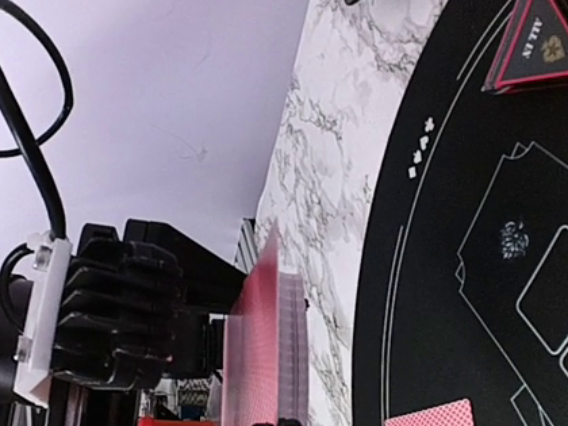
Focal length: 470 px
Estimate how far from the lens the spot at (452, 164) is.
246 millimeters.
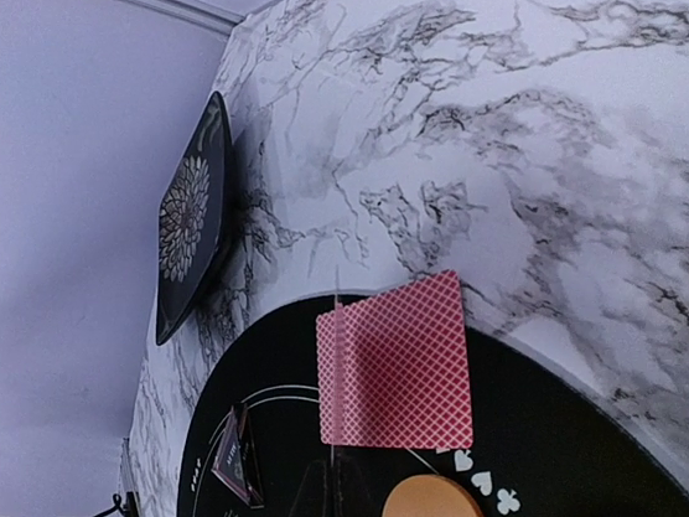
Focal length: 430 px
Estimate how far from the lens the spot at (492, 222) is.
142 millimeters.
